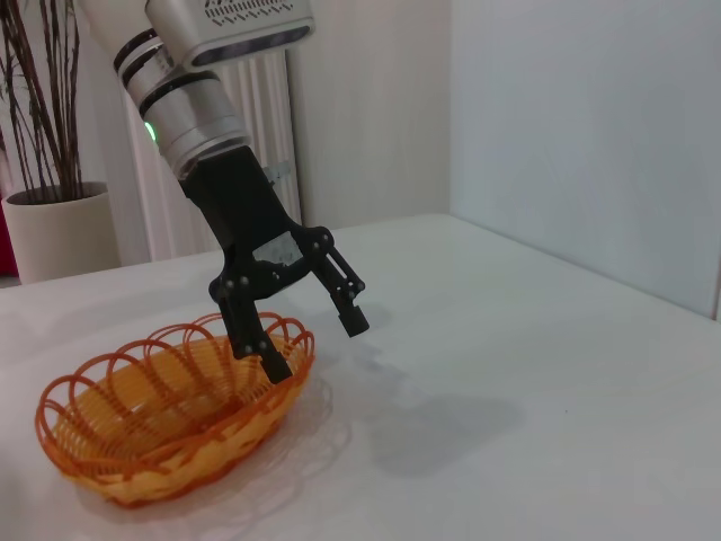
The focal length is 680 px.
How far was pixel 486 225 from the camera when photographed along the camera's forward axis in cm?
82.8

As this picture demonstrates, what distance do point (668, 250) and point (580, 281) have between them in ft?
0.285

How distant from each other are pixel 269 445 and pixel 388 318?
0.197m

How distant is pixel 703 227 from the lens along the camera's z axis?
54.7 centimetres

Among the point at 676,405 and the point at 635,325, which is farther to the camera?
the point at 635,325

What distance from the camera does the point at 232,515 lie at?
0.359 m

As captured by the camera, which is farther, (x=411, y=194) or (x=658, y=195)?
(x=411, y=194)

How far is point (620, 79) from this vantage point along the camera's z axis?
0.593 metres

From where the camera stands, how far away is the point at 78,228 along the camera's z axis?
2.114 meters

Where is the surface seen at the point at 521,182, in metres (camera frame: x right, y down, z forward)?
(0.167, -0.099, 0.749)

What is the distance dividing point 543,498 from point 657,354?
194 mm

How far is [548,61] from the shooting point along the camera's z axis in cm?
67.4

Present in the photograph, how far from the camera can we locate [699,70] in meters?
0.522

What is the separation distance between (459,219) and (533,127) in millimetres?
181

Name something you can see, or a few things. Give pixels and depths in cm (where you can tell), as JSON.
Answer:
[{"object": "basket", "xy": [158, 408]}, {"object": "potted plant", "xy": [50, 214], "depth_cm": 208.7}, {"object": "radiator", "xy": [264, 135], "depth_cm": 180.2}]

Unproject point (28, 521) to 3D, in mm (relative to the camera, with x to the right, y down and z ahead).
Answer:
(-179, 132, 363)

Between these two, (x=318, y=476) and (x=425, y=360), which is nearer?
(x=318, y=476)

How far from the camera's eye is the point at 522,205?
2.473 ft
